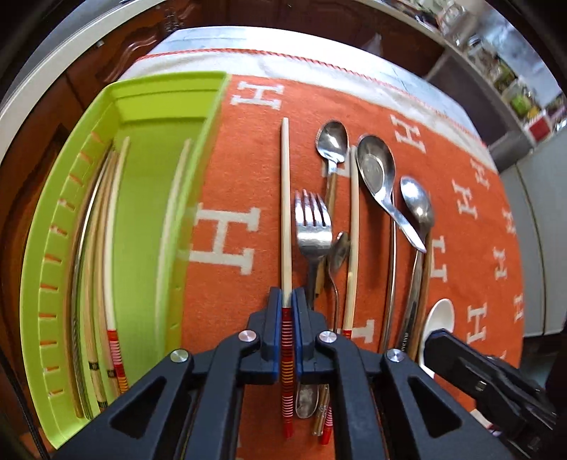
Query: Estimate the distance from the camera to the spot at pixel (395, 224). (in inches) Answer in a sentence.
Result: The spot at pixel (395, 224) sits 6.2 inches from the camera.
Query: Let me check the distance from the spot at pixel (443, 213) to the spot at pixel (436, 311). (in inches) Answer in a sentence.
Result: The direct distance between the spot at pixel (443, 213) and the spot at pixel (436, 311) works out to 4.1 inches.
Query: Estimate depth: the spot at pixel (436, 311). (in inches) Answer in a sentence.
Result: The depth of the spot at pixel (436, 311) is 5.3 inches.
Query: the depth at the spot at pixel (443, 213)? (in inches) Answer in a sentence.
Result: By my estimate, the spot at pixel (443, 213) is 7.0 inches from the camera.
